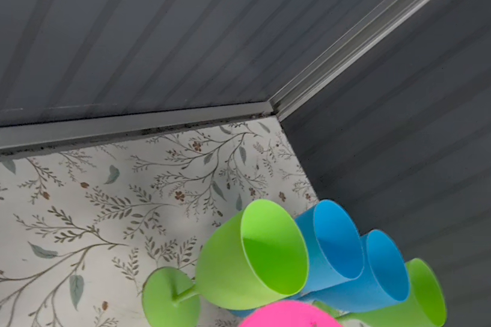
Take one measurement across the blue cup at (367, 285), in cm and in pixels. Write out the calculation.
Actual size: about 10.0 cm
Edges: (345, 311), (399, 251)
Apparent size = sqrt((399 - 345)^2 + (311 - 251)^2) = 81 px
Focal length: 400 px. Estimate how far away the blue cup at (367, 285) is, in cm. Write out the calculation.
Distance from the camera = focal length * actual size / apparent size = 400 * 10.0 / 81 = 49.4 cm
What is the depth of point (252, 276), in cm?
31.8
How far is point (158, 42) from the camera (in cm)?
43.3
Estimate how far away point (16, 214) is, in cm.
37.7
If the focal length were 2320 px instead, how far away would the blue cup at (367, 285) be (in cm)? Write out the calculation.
Distance from the camera = focal length * actual size / apparent size = 2320 * 10.0 / 81 = 286.4 cm
